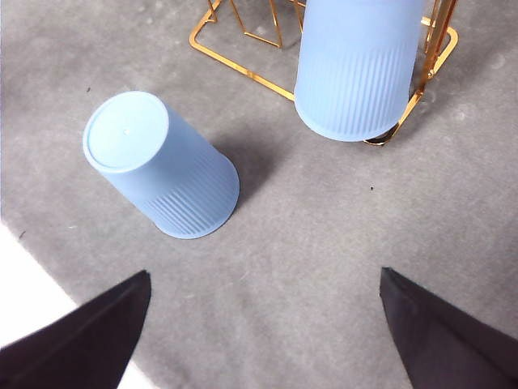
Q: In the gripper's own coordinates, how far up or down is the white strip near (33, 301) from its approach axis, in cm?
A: 12.6 cm down
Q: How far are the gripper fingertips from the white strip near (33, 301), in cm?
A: 28.0 cm
